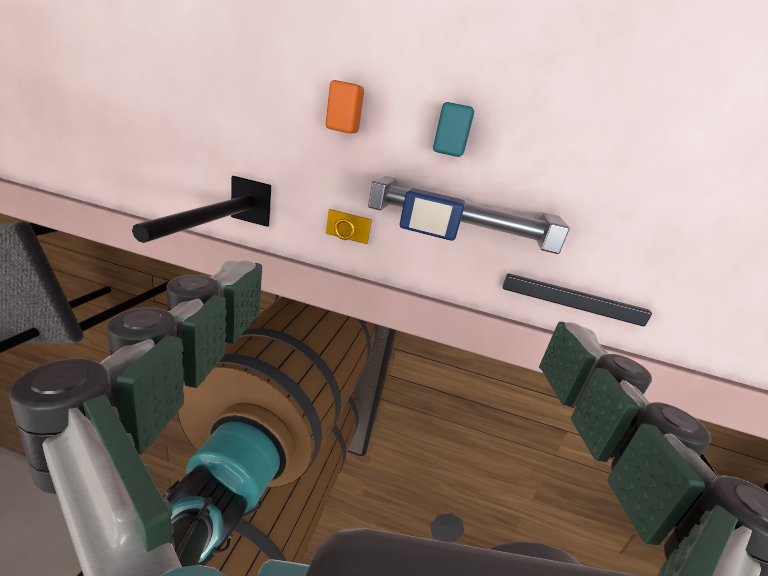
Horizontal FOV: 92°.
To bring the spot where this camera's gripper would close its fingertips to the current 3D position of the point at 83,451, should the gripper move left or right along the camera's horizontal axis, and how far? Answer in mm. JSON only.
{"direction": "left", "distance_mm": 60}

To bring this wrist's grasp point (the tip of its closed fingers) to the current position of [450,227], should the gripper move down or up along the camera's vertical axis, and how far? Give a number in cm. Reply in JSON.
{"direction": "up", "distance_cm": 8.2}

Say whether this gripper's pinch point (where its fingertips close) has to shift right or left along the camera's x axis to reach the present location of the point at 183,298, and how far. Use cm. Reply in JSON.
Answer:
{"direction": "left", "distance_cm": 6.8}

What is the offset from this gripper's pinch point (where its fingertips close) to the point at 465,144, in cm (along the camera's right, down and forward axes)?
(9.5, -19.4, 32.7)

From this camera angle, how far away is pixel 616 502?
5.218ft

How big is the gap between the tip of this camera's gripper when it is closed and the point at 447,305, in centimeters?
44.3

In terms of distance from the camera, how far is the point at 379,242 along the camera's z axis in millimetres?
584

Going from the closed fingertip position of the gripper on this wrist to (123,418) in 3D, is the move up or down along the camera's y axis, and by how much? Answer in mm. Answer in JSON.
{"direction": "down", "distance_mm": 17}

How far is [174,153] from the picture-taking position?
0.614 metres

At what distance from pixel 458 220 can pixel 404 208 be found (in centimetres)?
6.5

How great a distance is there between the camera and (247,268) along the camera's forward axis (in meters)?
0.134

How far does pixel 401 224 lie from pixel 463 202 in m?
0.077

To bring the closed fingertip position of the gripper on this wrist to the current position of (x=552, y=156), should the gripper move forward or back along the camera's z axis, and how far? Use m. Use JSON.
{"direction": "forward", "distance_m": 0.333}

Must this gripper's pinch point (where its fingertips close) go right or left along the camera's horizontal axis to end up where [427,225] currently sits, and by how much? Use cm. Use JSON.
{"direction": "right", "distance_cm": 4.2}

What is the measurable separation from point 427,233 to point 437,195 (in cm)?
4.6

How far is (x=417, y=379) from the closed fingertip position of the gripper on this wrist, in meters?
1.512

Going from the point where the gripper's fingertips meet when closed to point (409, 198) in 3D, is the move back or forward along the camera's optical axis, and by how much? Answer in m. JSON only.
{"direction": "forward", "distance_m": 0.286}

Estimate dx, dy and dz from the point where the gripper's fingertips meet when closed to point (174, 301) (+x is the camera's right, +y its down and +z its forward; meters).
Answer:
(-0.071, -0.007, -0.037)

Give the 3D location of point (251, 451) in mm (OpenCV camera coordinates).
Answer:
(-271, 335, 765)

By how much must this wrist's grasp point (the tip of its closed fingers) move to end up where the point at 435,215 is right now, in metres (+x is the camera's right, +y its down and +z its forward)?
(0.051, -0.096, 0.285)
